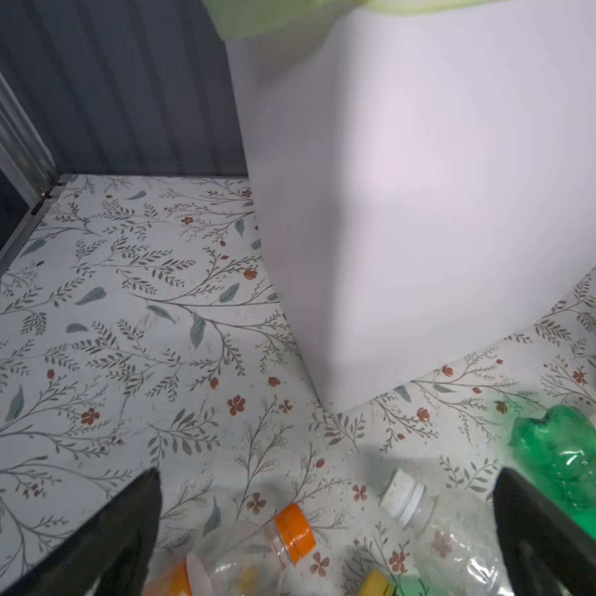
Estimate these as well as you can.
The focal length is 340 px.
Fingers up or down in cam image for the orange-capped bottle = down
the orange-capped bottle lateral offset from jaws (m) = 0.050 left
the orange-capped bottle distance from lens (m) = 0.205
